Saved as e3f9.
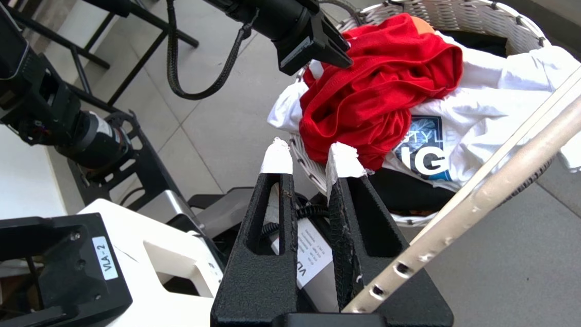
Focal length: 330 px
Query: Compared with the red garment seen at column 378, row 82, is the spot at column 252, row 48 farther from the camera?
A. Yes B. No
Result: A.
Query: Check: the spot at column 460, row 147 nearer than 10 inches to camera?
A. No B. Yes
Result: A.
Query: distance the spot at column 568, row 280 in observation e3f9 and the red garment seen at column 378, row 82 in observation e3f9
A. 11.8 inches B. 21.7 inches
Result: B.
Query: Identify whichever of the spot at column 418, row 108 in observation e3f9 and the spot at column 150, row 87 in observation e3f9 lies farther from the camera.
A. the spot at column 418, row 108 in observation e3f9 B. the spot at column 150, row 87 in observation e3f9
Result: B.
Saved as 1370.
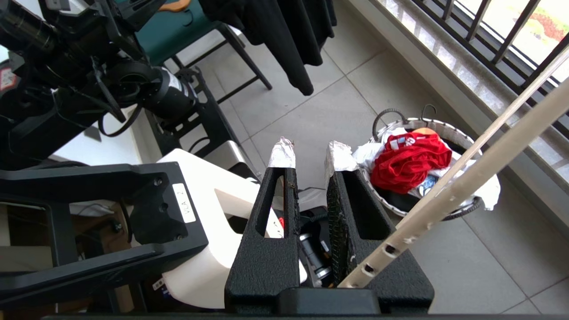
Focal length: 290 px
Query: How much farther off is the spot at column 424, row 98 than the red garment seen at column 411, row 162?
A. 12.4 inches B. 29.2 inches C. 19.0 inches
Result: C.
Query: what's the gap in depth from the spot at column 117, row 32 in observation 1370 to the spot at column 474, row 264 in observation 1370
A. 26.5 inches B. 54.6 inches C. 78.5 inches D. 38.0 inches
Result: A.
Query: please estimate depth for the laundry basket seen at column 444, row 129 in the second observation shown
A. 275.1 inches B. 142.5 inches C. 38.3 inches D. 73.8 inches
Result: C.
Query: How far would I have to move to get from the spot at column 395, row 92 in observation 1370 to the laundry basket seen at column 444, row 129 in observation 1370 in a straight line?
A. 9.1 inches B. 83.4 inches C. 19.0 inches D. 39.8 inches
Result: C.
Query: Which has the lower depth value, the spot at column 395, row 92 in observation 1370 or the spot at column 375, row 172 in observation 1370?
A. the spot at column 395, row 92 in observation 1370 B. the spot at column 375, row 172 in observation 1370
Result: B.
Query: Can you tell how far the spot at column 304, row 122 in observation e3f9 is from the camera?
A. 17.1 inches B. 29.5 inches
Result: A.
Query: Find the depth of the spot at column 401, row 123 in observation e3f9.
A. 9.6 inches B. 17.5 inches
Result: B.
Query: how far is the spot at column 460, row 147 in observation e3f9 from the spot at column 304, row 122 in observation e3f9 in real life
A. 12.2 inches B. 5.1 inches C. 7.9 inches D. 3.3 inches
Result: C.
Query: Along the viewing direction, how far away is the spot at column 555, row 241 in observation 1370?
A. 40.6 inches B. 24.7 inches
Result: A.
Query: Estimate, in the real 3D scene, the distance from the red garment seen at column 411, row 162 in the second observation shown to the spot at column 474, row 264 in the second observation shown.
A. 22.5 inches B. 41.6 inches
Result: A.
